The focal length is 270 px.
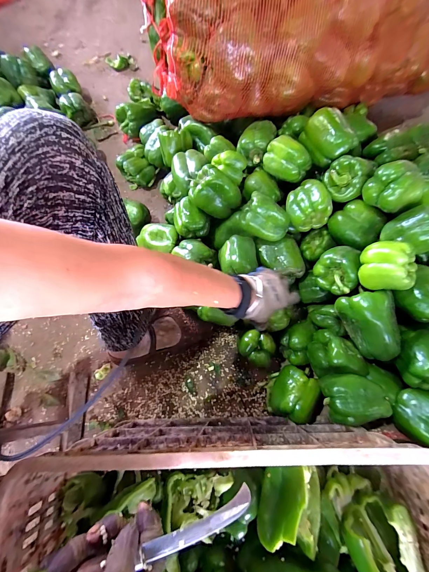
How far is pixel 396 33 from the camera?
61.8 cm

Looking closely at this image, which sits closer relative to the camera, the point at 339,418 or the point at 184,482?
the point at 184,482

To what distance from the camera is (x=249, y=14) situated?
1.606 ft

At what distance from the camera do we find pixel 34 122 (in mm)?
272

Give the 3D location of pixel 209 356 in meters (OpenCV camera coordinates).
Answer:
(-0.012, 0.162, 0.616)

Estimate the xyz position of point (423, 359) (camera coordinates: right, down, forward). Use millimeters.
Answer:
(342, 120, 443)

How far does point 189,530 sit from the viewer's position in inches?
9.88

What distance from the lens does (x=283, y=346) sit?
552mm

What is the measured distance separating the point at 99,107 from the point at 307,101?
0.67m

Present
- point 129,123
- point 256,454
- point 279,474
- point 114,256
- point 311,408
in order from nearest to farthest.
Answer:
point 114,256
point 256,454
point 279,474
point 311,408
point 129,123

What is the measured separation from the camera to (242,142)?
58.5 centimetres

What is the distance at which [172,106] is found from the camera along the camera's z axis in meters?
0.79

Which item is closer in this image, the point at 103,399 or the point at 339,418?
the point at 339,418

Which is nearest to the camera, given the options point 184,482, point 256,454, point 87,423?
point 256,454

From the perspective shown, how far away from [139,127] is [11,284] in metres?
0.76

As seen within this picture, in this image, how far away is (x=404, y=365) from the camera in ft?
1.54

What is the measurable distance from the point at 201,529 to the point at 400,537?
0.27m

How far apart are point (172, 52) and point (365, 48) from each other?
41.3 centimetres

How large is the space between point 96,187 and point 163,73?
49.7cm

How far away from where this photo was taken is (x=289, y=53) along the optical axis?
1.738 feet

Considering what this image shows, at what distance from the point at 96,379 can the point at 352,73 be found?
91.0cm

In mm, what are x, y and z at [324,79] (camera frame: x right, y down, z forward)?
(240, -450, 589)

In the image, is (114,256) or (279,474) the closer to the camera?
(114,256)
